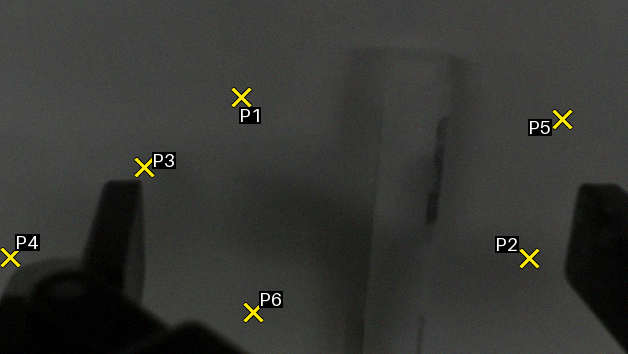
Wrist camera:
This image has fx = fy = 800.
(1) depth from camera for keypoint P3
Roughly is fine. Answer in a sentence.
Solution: As far as I can tell, keypoint P3 is 195 millimeters from the camera.
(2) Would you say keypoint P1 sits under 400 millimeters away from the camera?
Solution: Yes.
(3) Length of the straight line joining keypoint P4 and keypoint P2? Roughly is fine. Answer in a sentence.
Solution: The vector from keypoint P4 to keypoint P2 has a length of 133 millimeters.
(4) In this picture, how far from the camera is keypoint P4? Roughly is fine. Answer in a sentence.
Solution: The distance from the camera to keypoint P4 is 201 millimeters.
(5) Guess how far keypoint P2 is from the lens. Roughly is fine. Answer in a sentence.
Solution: The z-distance from the camera to keypoint P2 is 212 millimeters.
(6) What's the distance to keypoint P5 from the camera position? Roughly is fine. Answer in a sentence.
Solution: Keypoint P5 appears at a camera distance of 198 millimeters.
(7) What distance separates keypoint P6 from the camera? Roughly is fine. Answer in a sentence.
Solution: Along the camera's viewing axis, keypoint P6 is 213 millimeters out.
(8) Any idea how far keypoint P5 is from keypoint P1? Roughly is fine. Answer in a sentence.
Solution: The 3D distance between keypoint P5 and keypoint P1 comes to 76 millimeters.
